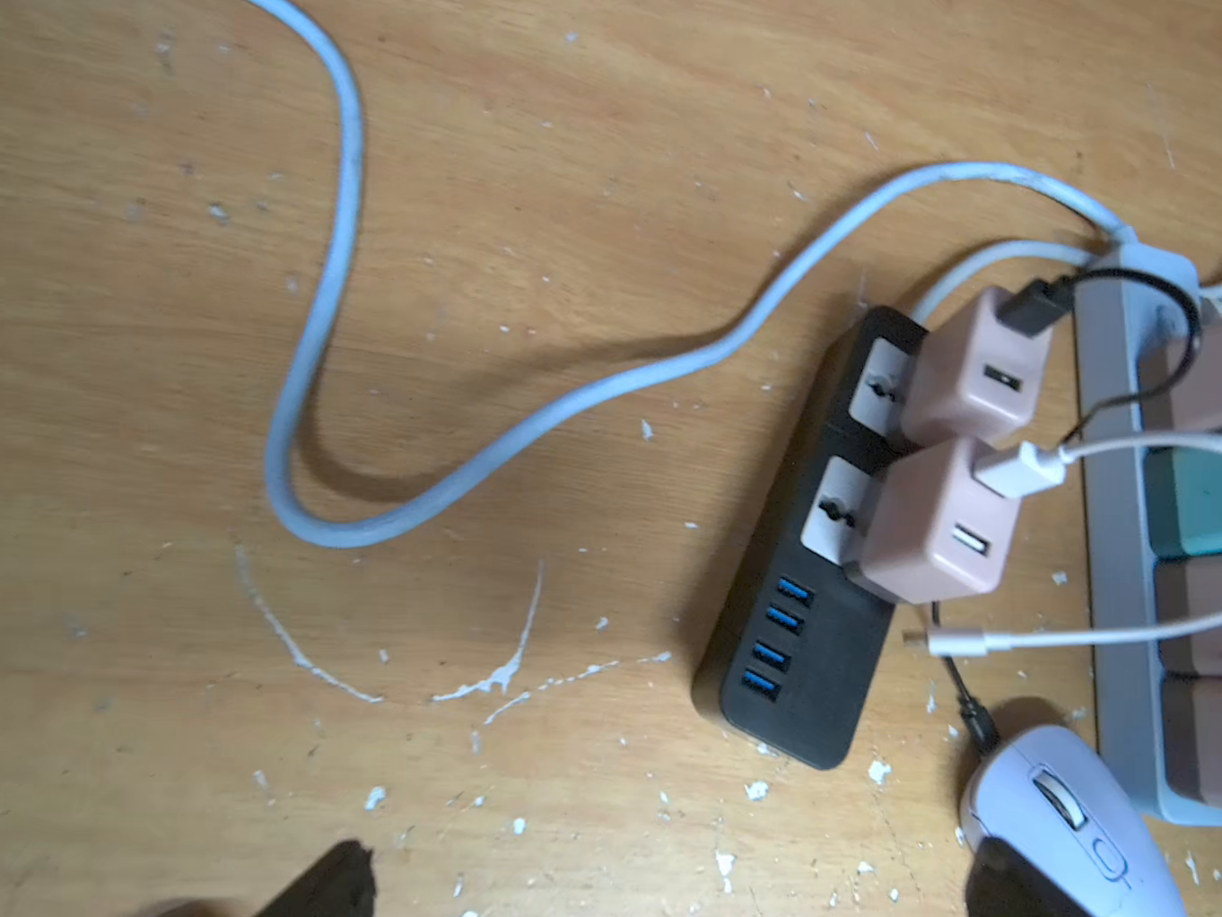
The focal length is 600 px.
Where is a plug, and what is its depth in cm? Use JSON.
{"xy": [973, 389], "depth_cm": 18.3}
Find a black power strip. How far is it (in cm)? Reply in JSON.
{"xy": [800, 628], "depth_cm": 20.3}
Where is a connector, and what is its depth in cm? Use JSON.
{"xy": [1016, 471], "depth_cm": 16.6}
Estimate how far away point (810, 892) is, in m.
0.22
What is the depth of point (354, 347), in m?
0.21
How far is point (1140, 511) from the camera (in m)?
0.25
